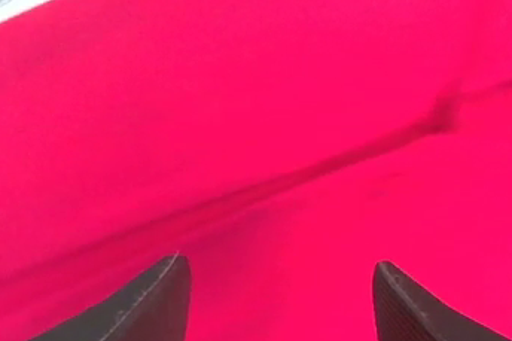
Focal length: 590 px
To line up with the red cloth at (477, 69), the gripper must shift right.
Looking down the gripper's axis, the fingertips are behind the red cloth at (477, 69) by 0.12m.
